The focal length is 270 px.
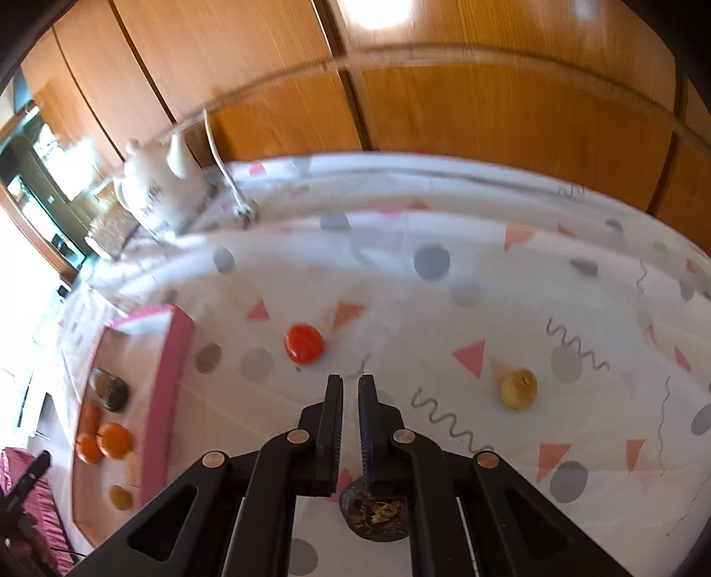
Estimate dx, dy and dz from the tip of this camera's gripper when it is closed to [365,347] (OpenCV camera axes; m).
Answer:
(0.011, -0.008, 0.075)

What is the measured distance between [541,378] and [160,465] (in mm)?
315

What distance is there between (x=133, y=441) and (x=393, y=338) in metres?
0.28

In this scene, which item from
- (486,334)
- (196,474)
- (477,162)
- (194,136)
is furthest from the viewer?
(194,136)

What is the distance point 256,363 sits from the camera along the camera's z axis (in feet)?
0.71

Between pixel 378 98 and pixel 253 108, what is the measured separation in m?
0.19

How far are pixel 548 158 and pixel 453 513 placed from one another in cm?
33.1

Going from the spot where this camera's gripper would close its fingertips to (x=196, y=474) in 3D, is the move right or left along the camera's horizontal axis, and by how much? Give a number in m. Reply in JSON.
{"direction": "left", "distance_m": 0.038}

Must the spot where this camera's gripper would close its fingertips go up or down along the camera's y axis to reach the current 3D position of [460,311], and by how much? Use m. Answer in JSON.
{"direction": "up", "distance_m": 0.035}

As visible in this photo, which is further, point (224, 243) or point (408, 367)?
point (224, 243)

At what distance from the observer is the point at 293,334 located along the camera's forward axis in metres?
0.20

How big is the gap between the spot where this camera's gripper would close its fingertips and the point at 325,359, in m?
0.08

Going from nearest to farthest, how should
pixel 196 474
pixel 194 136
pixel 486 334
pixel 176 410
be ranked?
pixel 196 474 < pixel 486 334 < pixel 176 410 < pixel 194 136

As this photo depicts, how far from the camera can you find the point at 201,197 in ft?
1.31

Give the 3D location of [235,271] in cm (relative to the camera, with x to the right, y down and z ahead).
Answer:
(-12.5, -4.2, 28.2)

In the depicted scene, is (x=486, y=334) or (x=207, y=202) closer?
(x=486, y=334)

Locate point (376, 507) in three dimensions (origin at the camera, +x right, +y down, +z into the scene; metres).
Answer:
(0.015, 0.108, 0.121)

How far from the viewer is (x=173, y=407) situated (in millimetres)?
206

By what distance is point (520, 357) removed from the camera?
16.8cm

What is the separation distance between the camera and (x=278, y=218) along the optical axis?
0.32 meters

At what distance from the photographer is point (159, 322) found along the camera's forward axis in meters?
0.26

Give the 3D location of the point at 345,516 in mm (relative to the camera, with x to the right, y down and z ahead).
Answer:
(-3, 121, 126)

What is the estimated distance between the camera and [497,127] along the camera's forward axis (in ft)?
0.69

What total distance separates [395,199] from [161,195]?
0.36 m

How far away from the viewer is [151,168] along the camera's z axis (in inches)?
12.17

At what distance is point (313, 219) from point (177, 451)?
0.837ft

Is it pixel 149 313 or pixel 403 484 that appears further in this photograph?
pixel 149 313
